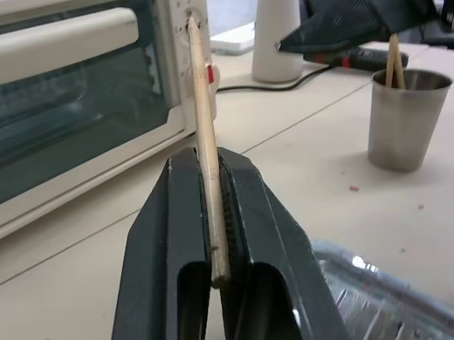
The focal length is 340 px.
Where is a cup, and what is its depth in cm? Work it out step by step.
Pixel: (401, 119)
Edges: (394, 170), (414, 69)
Span in the image = sqrt((414 - 394)**2 + (170 - 69)**2) = 103 px
Physical span ~ 9.6 cm
Distance from the camera = focal length * physical span / span in the image = 340 * 9.6 / 103 = 31.7 cm
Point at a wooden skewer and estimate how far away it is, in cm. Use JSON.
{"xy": [201, 85], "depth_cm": 11.8}
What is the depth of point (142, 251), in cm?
6.4
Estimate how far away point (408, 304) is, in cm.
20.5
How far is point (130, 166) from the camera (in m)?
0.341
